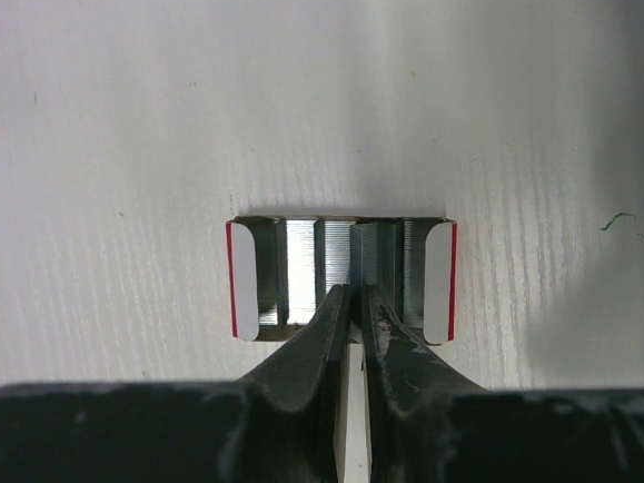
From where this photo was taken, how far away is point [155, 334]? Tell me briefly.
From the lens, point [155, 334] is about 17.5 centimeters away.

What's the range from the camera to point [169, 408]? Use a full sentence.
The distance between the camera and point [169, 408] comes out to 3.4 centimeters.

How far off is point [241, 306] from whoever took this picture? Tell me briefly.
Point [241, 306] lies at roughly 15.9 centimeters from the camera.

whats closer to the camera point [445, 406] or point [634, 363]
Use a full sentence.
Between point [634, 363] and point [445, 406], the nearer to the camera turns out to be point [445, 406].

Give me the range from the camera to point [405, 139]. Tell me briefly.
Looking through the camera, point [405, 139] is about 14.8 centimeters away.

How far away from the viewer does point [357, 426] sit? Tell me briefly.
Point [357, 426] lies at roughly 17.0 centimeters from the camera.

Length of the straight line joining point [357, 426] and point [405, 139]? Use a full sentence.
Taking depth into account, point [357, 426] and point [405, 139] are 10.1 centimeters apart.

